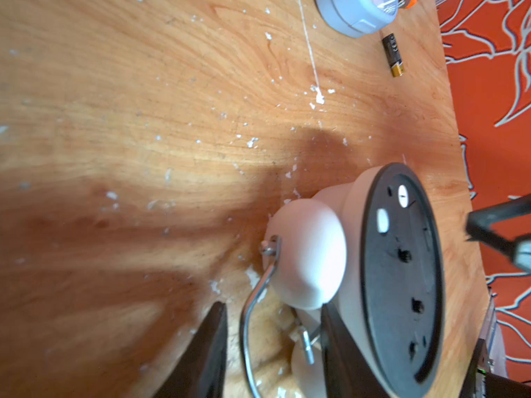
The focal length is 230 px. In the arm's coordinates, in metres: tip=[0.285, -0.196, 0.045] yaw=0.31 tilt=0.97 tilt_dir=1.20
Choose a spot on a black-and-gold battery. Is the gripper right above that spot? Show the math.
Black-and-gold battery: pixel (390, 45)
Where the gripper would land: (239, 302)
Gap right in the image ≈ 0.205 m
Gap up in the image ≈ 0.253 m
Image right, in the arm's axes = (cos(yaw), sin(yaw)) = (cos(0.31), sin(0.31)) = (0.952, 0.305)
Image up, in the arm's axes = (-sin(yaw), cos(yaw)) = (-0.305, 0.952)
Move = gap right × image right + gap up × image up = 0.205 × (0.952, 0.305) + 0.253 × (-0.305, 0.952) = (0.118, 0.303) m
Goal = tip + move = (0.285, -0.196) + (0.118, 0.303) = (0.403, 0.107) m
Distance to move = √(0.118² + 0.303²) = 0.325 m
Lined up (within 0.02 m)? 0.325 ≥ 0.02, so no
